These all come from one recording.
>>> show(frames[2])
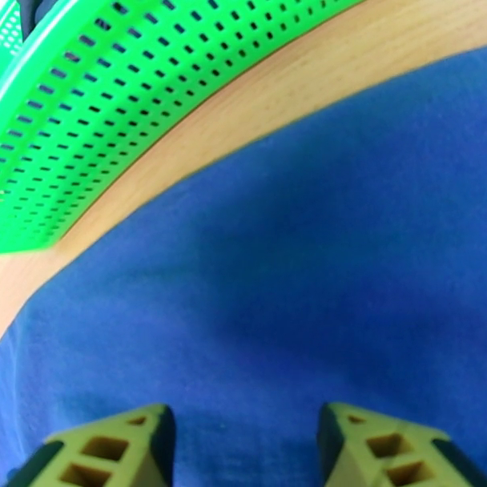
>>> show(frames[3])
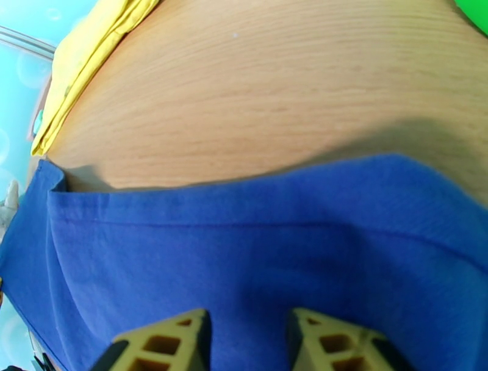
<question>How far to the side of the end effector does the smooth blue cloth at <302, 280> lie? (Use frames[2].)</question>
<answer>Right by 1.7 centimetres.</answer>
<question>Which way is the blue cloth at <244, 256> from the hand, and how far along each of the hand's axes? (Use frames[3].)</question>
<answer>Left by 0.5 centimetres / up by 1.2 centimetres / forward by 2.4 centimetres.</answer>
